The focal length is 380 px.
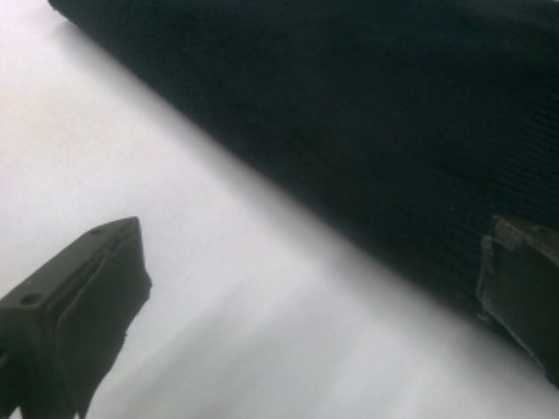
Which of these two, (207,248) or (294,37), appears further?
(294,37)

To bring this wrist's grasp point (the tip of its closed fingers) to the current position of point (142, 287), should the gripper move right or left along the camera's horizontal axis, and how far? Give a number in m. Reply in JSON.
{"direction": "left", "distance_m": 0.043}

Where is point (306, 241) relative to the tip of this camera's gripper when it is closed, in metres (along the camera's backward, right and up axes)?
(-0.039, 0.003, -0.006)

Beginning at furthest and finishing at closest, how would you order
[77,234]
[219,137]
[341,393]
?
[219,137]
[77,234]
[341,393]

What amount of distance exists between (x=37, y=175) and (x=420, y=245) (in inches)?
6.36

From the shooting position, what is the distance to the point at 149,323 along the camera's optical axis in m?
0.128

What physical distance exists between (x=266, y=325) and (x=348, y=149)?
87mm

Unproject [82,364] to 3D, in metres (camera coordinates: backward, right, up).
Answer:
(-0.068, -0.036, -0.028)

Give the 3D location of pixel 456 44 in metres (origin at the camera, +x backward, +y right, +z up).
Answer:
(-0.199, 0.093, 0.087)

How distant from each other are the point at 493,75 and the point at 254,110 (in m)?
0.123

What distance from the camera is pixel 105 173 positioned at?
16.5 cm

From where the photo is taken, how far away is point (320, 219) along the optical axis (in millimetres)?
164

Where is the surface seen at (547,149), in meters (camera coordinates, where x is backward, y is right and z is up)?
(-0.173, 0.122, 0.027)

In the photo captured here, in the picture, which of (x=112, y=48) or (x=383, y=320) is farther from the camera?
(x=112, y=48)

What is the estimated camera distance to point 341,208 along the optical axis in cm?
16.1

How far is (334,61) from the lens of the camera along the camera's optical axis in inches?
7.65

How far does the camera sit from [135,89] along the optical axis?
202 millimetres

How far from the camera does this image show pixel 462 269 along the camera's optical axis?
13.6 cm

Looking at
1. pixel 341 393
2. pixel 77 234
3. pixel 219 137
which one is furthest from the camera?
pixel 219 137

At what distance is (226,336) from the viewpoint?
0.419 feet

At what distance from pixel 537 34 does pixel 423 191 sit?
4.95 inches

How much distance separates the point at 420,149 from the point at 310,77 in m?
0.064

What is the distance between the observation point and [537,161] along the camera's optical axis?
0.170 m

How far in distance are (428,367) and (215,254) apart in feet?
0.279

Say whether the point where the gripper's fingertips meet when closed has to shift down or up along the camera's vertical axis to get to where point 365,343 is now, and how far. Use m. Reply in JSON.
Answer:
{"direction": "down", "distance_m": 0.039}

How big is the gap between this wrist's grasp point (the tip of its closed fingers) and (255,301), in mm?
38

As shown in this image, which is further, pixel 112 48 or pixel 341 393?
pixel 112 48
